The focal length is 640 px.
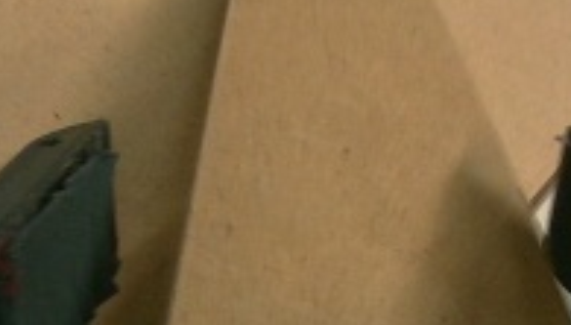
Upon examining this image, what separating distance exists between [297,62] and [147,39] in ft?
0.137

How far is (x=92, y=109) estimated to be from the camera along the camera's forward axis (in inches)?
4.76

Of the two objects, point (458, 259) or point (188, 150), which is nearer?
point (458, 259)

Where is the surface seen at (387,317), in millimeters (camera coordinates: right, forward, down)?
(14, 87, 21)

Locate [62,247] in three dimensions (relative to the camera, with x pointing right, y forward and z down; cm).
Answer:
(-2.6, 7.5, 1.0)

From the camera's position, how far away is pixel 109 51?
132mm

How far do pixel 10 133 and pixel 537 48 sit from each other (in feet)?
0.500

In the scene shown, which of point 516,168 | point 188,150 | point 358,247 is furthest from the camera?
point 516,168

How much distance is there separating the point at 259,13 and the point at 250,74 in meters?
0.024

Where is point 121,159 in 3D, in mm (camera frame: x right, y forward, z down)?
(-30, 114, -1)

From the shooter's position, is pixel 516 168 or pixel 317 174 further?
pixel 516 168

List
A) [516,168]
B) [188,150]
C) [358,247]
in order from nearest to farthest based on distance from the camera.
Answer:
[358,247]
[188,150]
[516,168]

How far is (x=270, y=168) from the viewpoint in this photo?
0.093 meters

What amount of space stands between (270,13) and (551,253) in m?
0.068

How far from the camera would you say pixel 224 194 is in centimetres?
8.9

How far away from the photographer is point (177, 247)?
105mm

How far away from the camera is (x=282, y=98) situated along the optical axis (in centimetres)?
10.3

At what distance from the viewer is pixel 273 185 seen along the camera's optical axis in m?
0.092

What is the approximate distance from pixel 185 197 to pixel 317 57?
0.035m

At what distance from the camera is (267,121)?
0.099m

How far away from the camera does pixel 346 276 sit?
0.087 meters

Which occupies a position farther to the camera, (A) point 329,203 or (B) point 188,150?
(B) point 188,150
